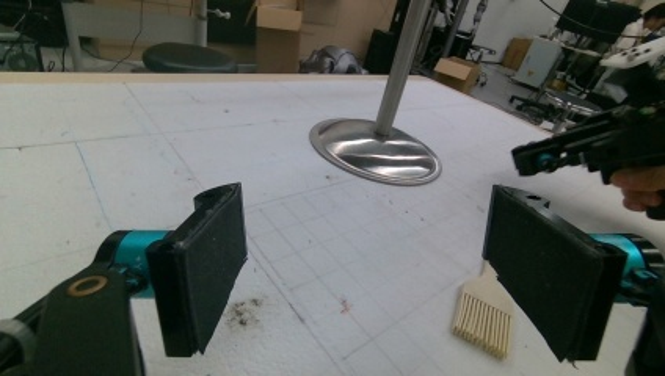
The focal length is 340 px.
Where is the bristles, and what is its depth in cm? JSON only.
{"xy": [480, 321], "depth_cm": 20.1}
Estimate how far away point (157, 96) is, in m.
0.376
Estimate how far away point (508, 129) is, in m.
0.568
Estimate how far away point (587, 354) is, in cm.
6.8
